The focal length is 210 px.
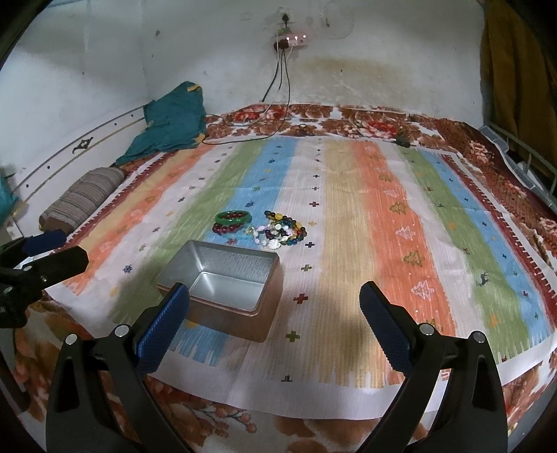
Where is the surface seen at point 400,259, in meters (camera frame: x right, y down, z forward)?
(0.208, 0.053, 0.319)

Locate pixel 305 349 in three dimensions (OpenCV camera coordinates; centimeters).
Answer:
(3.1, 13.8, 21.5)

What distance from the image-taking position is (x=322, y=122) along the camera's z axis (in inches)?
35.12

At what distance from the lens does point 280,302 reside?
0.274 meters

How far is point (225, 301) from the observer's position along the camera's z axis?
11.06 inches

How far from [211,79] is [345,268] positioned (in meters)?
1.237

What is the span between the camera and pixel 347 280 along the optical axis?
0.297m

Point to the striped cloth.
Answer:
(347,208)

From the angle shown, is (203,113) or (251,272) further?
(203,113)

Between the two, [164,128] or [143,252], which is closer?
[143,252]

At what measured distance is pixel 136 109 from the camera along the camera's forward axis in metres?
0.979

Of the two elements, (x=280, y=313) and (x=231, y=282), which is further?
(x=231, y=282)

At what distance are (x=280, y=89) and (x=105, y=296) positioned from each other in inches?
45.39

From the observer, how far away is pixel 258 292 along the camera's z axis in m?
0.293

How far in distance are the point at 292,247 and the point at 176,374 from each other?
267 mm

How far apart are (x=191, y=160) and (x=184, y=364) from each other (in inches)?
27.78

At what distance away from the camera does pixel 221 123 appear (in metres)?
1.005

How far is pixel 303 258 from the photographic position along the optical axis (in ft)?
1.117
